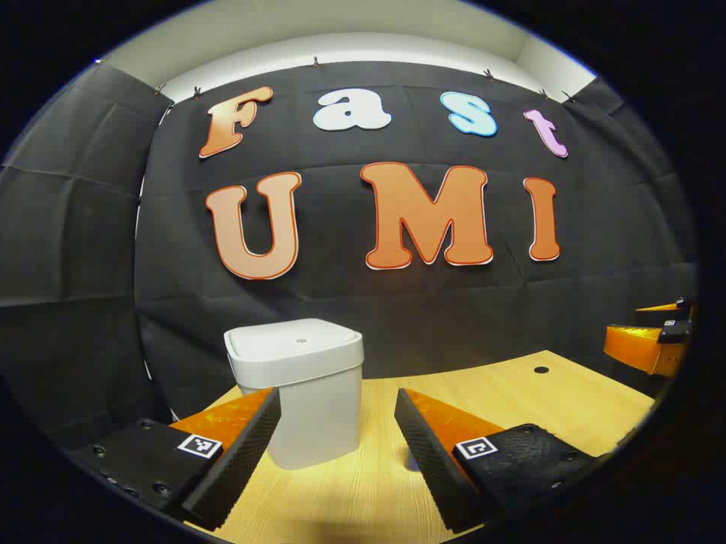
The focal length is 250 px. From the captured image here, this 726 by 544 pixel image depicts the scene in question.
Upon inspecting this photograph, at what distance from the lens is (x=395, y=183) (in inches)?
17.25

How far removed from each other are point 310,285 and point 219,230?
0.805ft

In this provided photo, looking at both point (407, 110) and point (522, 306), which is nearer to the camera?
point (407, 110)

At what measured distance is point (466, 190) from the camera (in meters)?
0.44

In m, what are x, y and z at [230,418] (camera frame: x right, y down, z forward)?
(-0.060, 0.079, 0.081)

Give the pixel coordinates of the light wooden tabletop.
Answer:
(532,408)

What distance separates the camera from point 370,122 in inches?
16.83

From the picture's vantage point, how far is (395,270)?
46.3cm

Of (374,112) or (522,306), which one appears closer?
(374,112)

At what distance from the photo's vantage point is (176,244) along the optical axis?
0.45 meters

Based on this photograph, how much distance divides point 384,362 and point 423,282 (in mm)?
207

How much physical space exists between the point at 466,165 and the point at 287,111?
0.43 m

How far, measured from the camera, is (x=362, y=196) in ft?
1.45

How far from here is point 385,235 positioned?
1.477 ft

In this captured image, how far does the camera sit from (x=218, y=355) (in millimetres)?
471

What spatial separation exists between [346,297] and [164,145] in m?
0.71

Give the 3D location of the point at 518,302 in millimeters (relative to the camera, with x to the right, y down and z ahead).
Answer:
(376, 80, 492)
